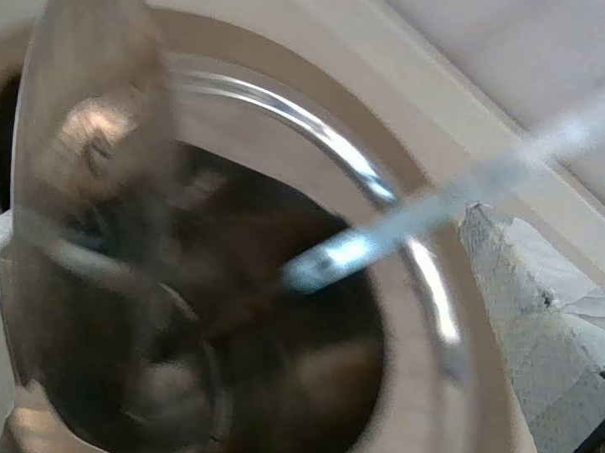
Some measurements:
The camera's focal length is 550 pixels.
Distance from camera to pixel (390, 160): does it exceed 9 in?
Yes.
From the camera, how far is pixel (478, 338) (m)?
0.307 m.
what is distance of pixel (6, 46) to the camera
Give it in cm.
20.3 cm.
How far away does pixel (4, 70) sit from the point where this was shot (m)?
0.199 m.
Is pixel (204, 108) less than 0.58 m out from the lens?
Yes.
